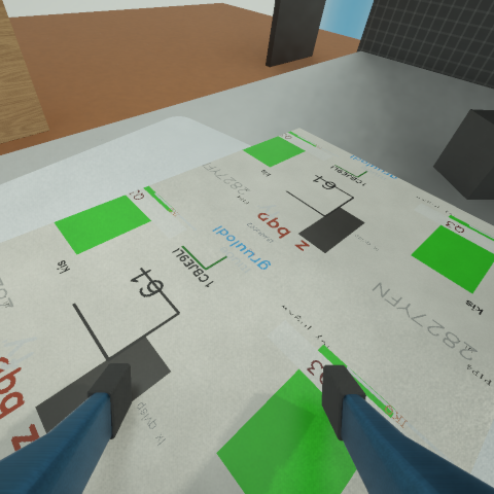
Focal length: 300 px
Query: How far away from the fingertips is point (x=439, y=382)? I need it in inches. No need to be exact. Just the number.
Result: 4
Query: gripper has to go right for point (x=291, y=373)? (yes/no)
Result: Yes
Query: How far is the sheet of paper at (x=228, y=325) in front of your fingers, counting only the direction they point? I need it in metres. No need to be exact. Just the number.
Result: 0.03
